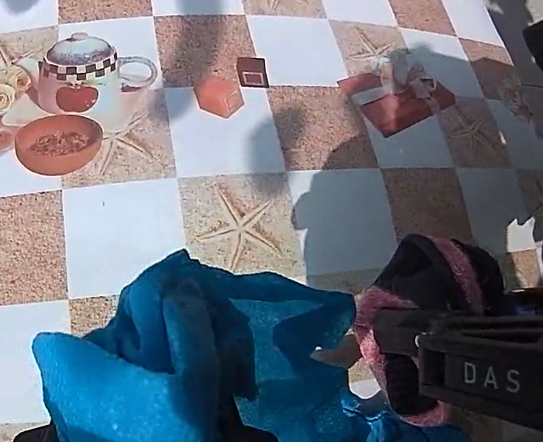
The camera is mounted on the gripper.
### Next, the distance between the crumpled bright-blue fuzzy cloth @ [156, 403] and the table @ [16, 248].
Between the crumpled bright-blue fuzzy cloth @ [156, 403] and the table @ [16, 248], the distance is 192 mm.

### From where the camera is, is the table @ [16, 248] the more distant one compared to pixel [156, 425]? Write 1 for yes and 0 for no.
1

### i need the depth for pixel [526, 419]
Pixel [526, 419] has a depth from the camera of 95 mm.

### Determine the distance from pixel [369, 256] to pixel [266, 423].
In the real scene, pixel [369, 256] and pixel [266, 423] are separated by 185 mm, point to point.

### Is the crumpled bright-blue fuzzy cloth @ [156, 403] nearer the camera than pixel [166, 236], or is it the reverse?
Looking at the crumpled bright-blue fuzzy cloth @ [156, 403] and pixel [166, 236], what sits nearer the lens is the crumpled bright-blue fuzzy cloth @ [156, 403].

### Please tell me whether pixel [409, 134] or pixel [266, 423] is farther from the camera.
Of pixel [409, 134] and pixel [266, 423], the more distant from the viewpoint is pixel [409, 134].

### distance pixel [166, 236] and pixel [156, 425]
In the real scene, pixel [166, 236] and pixel [156, 425] are separated by 183 mm, point to point.

